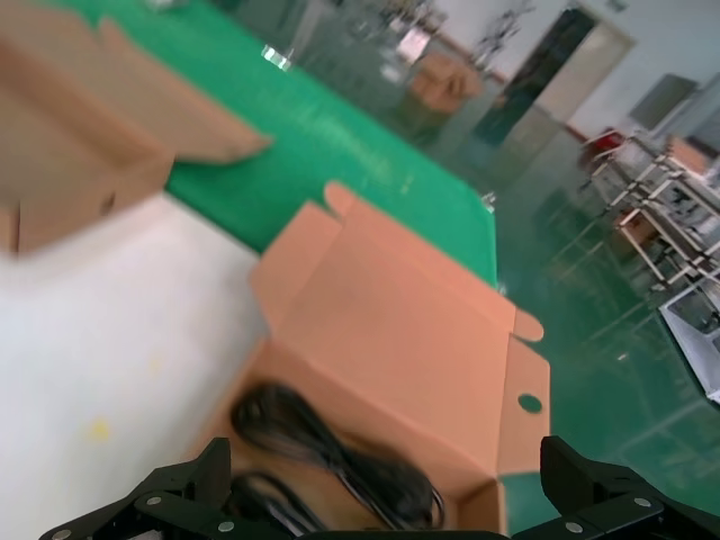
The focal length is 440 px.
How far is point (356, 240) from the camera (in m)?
0.49
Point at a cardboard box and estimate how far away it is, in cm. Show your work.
Pixel: (446, 81)
Edges: (418, 73), (474, 96)
Size in the image = sqrt((474 - 418)^2 + (96 - 73)^2) = 61 px
True size: about 55.2 cm
Distance from the camera = focal length * true size / size in the image = 440 * 55.2 / 61 = 398.2 cm
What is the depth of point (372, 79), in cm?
383.2
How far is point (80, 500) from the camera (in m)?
0.27
